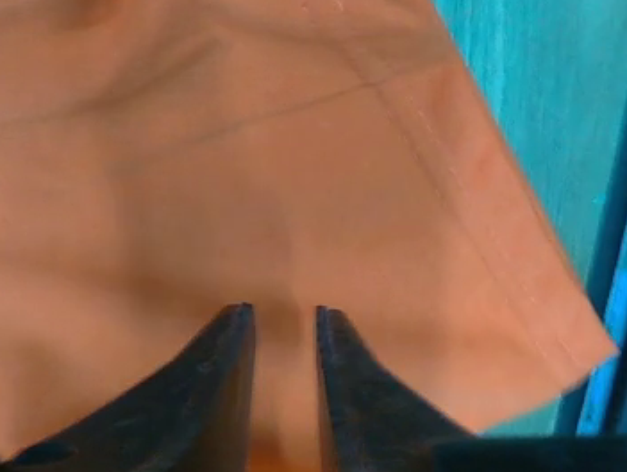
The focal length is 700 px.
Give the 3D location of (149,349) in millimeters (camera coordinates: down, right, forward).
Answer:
(28, -40, 169)

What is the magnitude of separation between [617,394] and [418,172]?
0.10 m

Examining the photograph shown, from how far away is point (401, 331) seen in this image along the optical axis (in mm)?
181

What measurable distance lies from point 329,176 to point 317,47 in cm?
2.9

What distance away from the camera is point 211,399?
91mm

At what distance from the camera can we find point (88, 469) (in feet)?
0.22

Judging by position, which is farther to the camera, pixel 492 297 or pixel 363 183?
pixel 492 297

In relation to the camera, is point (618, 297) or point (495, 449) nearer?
point (495, 449)

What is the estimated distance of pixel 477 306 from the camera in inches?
7.17

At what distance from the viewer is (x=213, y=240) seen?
0.525ft

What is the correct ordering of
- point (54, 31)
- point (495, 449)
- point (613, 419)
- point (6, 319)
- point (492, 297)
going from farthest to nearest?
point (613, 419)
point (492, 297)
point (6, 319)
point (54, 31)
point (495, 449)

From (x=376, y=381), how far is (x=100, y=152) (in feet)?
0.27

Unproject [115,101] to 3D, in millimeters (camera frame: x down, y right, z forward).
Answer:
(-28, -41, 144)

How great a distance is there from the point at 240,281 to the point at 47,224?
4.5cm

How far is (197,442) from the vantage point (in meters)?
0.08

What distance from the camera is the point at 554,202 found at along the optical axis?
0.575 ft

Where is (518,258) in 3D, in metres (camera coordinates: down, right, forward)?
(0.006, 0.052, 0.178)

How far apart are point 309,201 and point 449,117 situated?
0.04 metres

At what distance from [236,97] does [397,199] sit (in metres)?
0.04

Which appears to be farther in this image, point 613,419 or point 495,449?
point 613,419

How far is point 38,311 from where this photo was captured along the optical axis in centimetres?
16.0

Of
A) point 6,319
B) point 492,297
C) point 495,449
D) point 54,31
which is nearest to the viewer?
point 495,449

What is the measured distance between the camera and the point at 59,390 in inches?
6.68
